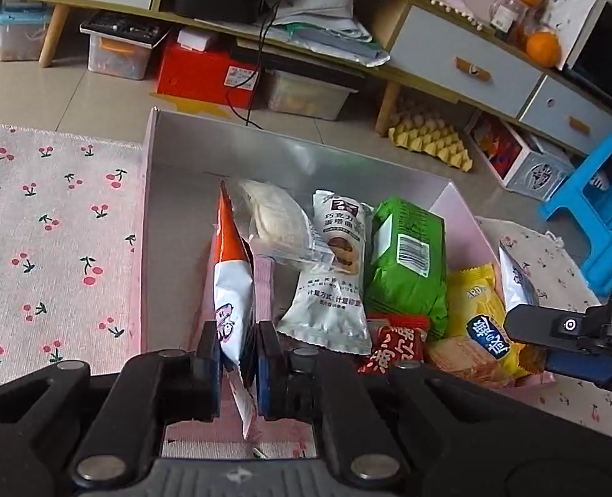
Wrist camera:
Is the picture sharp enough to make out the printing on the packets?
Yes, much of it

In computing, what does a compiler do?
Translates source code into another form, often machine code

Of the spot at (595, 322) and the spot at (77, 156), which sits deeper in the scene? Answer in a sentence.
The spot at (77, 156) is the more distant one.

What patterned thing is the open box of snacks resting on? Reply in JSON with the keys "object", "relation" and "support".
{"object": "open box of snacks", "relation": "on", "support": "cloth with a cherry pattern"}

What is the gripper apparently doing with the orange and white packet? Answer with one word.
Grasping

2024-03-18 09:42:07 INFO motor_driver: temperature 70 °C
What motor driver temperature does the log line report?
The log line reports a temperature of 70 °C.

